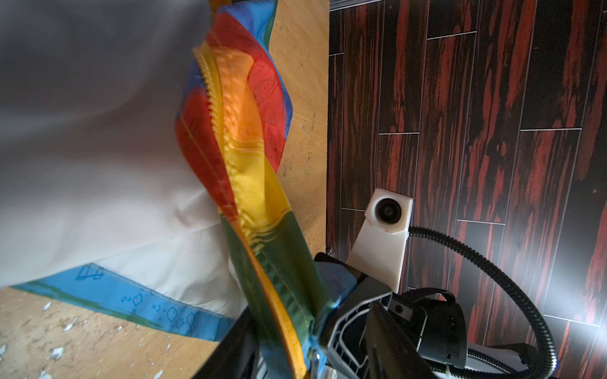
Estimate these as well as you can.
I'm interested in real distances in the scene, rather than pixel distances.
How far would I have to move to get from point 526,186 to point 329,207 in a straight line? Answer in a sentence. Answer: That's roughly 20.5 inches.
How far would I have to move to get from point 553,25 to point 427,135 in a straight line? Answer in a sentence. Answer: That's roughly 12.7 inches.
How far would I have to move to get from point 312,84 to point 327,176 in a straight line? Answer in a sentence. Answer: That's roughly 11.3 inches.
